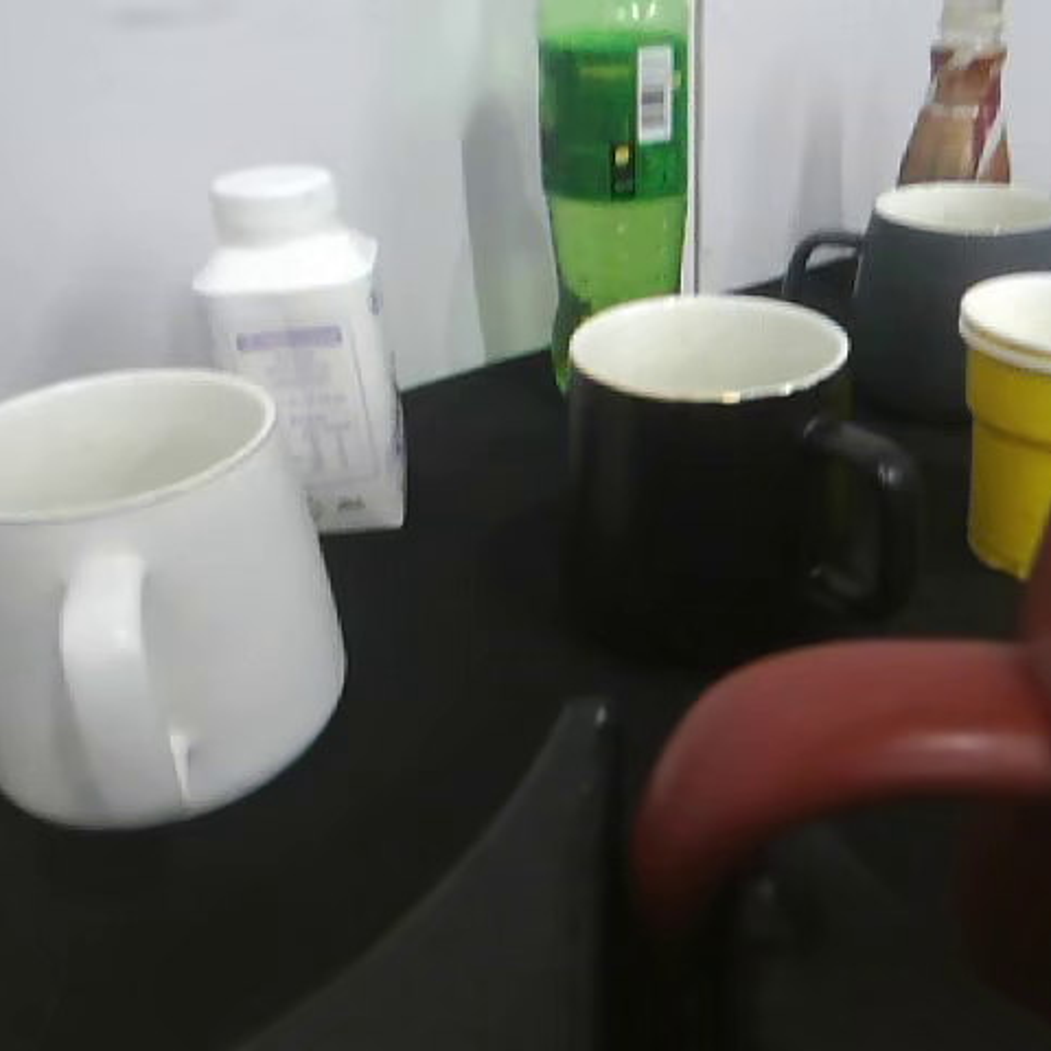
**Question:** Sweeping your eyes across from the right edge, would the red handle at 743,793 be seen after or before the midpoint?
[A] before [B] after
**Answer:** A

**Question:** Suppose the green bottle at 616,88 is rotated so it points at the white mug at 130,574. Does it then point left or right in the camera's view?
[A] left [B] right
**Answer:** A

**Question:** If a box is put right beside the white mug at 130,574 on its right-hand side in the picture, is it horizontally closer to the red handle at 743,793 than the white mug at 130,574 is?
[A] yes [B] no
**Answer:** A

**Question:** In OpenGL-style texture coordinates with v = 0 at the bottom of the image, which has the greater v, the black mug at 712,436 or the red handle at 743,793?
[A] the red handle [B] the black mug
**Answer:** B

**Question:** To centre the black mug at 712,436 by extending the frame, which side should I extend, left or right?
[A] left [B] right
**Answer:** B

